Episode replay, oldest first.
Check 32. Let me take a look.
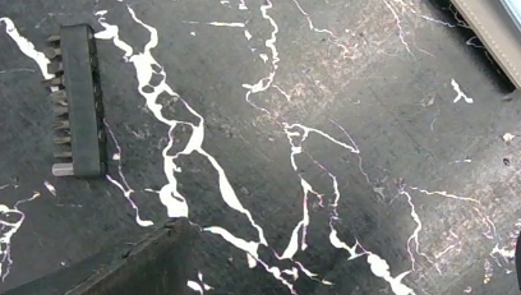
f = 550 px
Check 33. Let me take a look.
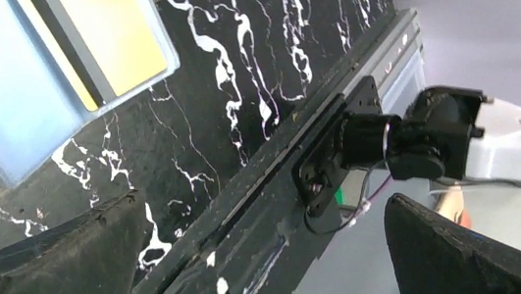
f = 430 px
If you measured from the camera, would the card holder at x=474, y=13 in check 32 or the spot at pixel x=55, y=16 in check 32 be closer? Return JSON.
{"result": "card holder at x=474, y=13 in check 32"}
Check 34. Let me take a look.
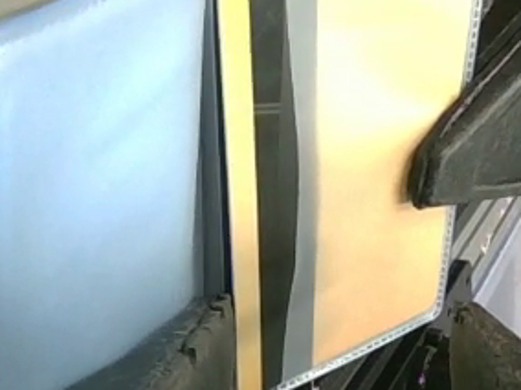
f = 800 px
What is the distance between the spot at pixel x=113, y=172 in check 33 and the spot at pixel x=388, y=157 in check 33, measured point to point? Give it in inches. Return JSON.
{"result_in": 10.7}
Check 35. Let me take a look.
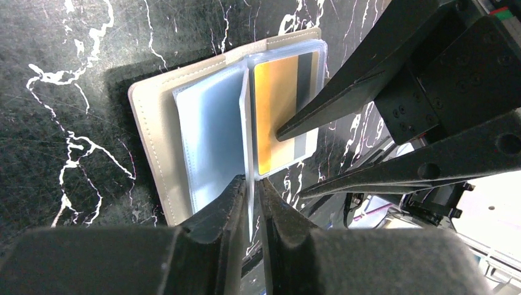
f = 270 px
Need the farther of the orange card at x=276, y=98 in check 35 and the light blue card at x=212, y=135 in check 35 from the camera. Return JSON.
{"result": "orange card"}
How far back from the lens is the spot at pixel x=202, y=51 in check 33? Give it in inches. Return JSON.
{"result_in": 12.7}
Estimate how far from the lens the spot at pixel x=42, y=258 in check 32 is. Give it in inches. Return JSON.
{"result_in": 12.0}
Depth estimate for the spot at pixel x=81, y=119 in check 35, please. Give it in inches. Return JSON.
{"result_in": 4.5}
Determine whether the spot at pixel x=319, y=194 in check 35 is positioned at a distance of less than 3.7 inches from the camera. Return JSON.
{"result": false}
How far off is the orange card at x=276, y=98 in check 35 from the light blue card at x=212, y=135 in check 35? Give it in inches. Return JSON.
{"result_in": 2.1}
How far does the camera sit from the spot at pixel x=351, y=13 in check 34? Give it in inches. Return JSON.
{"result_in": 5.2}
